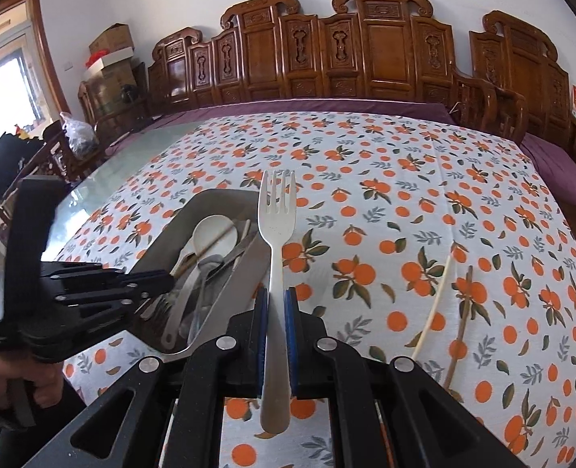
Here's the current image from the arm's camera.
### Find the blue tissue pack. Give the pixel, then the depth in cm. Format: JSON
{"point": null, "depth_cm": null}

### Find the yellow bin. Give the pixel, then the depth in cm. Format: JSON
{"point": null, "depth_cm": null}

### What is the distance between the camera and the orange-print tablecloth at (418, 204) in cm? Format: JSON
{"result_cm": 31.8}

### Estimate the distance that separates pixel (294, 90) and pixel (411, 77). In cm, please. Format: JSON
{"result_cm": 64.1}

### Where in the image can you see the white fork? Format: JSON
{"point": [275, 245]}

